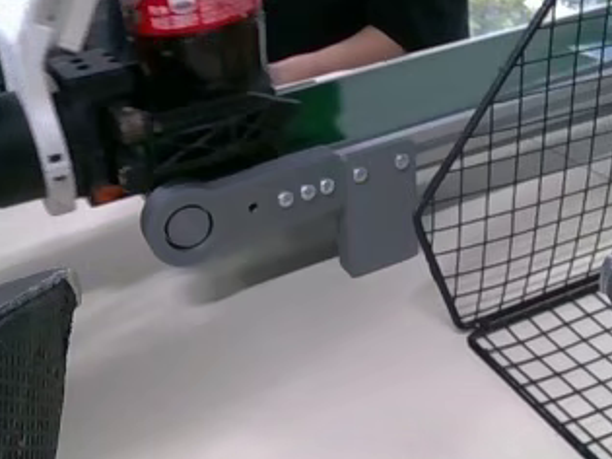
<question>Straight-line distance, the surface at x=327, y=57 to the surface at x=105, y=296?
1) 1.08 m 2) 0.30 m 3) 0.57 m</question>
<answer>3</answer>
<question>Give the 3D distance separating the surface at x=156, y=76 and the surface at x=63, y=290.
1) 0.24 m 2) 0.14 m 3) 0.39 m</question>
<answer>1</answer>
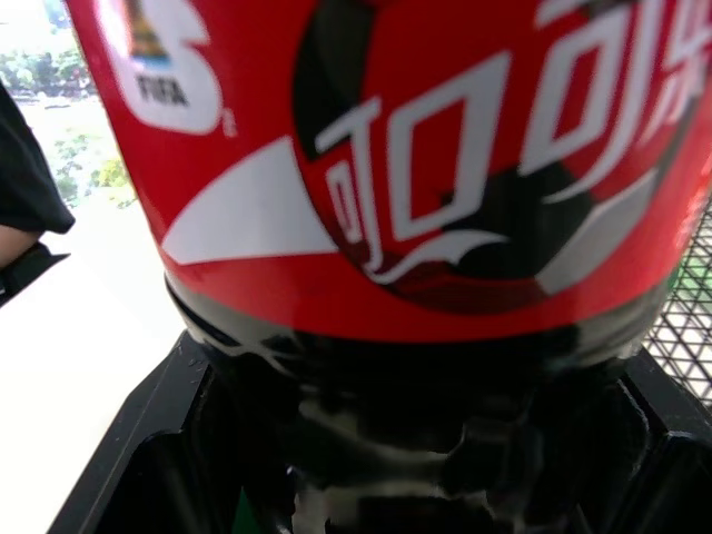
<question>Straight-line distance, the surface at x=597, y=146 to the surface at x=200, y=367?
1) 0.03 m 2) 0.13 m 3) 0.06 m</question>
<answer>3</answer>
